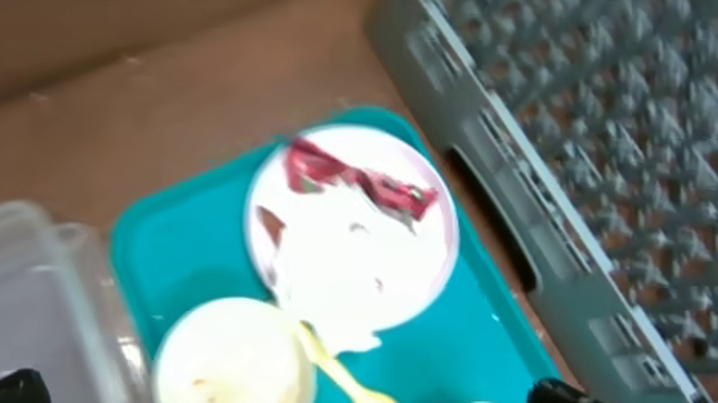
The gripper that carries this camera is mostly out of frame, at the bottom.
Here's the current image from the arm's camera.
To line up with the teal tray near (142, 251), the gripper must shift left.
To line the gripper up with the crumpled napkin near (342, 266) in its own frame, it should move 48 mm to the right and 163 mm down.
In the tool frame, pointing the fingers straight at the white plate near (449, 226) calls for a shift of 147 mm to the right and 132 mm down.
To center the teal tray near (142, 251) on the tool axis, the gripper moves 131 mm to the left and 150 mm down.
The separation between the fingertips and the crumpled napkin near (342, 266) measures 359 mm.
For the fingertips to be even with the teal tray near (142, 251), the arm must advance 320 mm.
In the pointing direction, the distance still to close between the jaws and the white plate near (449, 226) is 335 mm.
